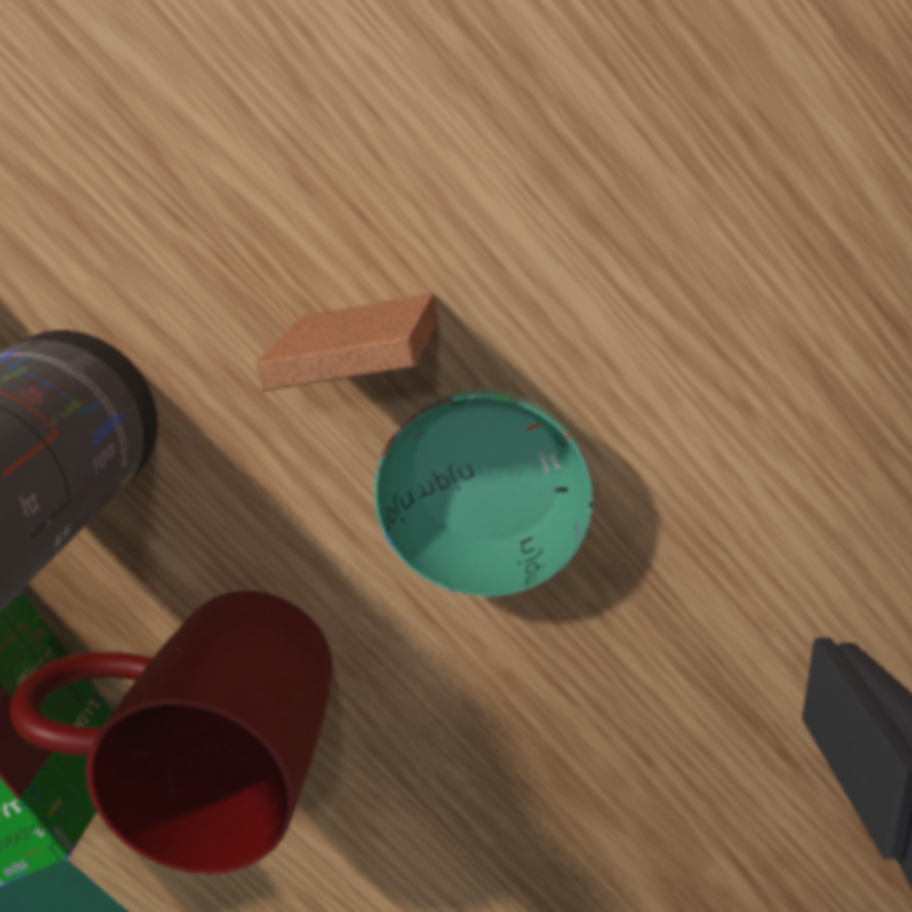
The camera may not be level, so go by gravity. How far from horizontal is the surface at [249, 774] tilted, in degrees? 87
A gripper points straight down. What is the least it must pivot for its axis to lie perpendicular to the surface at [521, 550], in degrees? 57
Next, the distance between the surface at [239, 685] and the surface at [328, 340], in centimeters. 12
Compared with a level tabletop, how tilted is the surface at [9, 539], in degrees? 90
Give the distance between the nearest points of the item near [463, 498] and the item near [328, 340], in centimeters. 2
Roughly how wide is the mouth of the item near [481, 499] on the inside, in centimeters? 7
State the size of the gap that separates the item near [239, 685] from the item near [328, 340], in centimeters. 10
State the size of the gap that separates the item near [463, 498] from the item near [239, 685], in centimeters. 5
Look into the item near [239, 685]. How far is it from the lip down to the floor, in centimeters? 8
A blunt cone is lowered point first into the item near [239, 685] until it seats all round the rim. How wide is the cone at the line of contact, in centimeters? 7
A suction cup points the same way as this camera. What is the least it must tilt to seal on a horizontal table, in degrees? 22
